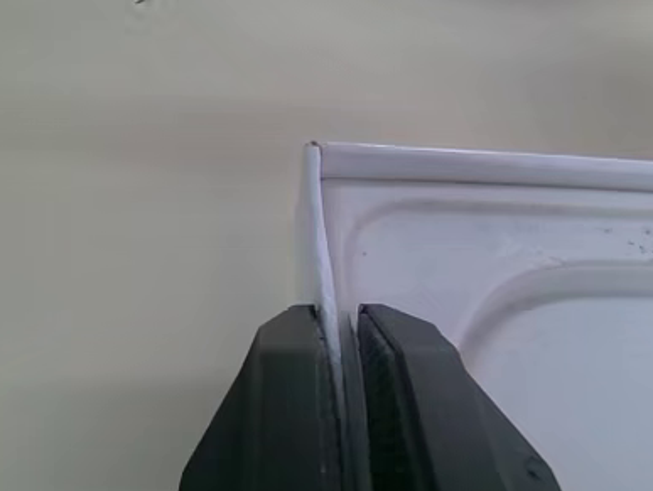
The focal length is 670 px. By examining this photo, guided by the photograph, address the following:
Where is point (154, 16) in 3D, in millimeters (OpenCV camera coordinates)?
(-43, -57, 167)

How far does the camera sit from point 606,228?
0.126m

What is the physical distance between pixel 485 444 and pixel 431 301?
0.047m

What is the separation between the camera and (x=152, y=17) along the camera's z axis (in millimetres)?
166

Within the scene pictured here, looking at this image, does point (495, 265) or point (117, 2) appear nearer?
point (495, 265)

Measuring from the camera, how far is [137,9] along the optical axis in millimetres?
167

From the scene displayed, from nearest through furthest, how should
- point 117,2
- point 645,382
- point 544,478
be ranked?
point 544,478 → point 645,382 → point 117,2

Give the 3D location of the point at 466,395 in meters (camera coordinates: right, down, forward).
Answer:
(0.015, 0.016, 0.071)

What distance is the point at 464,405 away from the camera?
70 millimetres

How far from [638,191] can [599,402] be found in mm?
44

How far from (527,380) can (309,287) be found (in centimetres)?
3.8

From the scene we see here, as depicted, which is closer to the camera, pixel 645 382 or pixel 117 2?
pixel 645 382

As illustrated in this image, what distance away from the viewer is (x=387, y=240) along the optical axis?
116mm

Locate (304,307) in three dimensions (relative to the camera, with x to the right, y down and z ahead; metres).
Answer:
(-0.003, 0.009, 0.093)

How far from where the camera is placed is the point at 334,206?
116mm

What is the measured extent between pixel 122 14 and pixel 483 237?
10.6 cm

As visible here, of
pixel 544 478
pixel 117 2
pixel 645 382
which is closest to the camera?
pixel 544 478

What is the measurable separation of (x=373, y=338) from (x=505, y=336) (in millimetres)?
38

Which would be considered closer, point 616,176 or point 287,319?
point 287,319

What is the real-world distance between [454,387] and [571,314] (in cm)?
5.2

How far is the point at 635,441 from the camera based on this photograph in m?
0.107

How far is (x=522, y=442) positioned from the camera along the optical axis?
0.068 m

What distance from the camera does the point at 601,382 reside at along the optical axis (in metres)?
0.111
